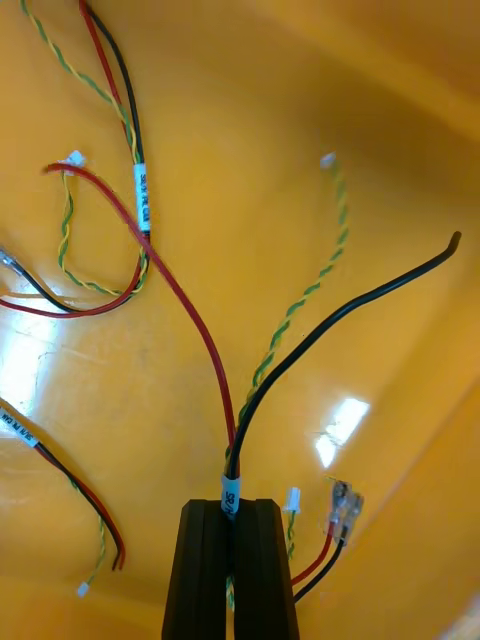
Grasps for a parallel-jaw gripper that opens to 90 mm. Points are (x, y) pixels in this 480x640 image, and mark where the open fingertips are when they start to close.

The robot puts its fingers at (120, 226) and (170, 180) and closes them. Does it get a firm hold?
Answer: No

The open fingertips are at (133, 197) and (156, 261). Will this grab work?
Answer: No

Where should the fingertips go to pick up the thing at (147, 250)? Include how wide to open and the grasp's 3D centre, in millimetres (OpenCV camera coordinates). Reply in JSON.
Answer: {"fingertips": [[110, 204], [179, 203]], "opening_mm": 26, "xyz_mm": [-33, -44, 151]}

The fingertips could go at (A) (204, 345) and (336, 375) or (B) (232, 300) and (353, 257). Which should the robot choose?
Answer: A

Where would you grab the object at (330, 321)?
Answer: [[232, 382], [368, 313]]

